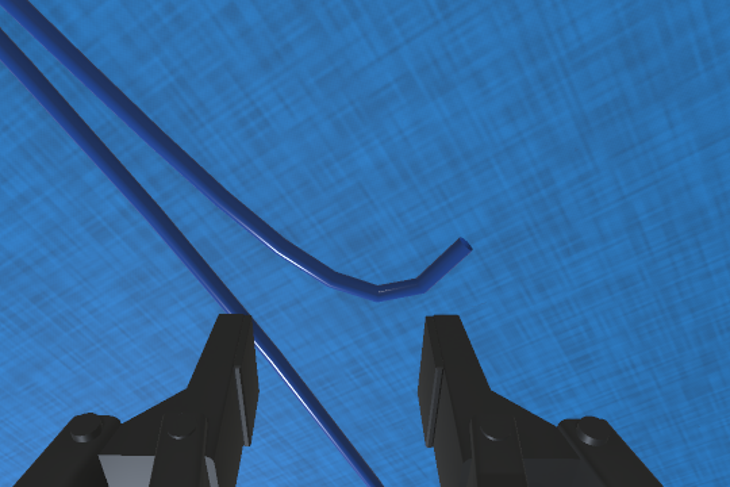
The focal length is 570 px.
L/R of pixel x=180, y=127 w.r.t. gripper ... left
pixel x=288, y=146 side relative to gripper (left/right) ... left
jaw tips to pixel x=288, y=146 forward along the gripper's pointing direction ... 0.08 m
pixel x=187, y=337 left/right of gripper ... left
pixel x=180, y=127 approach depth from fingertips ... 0.08 m
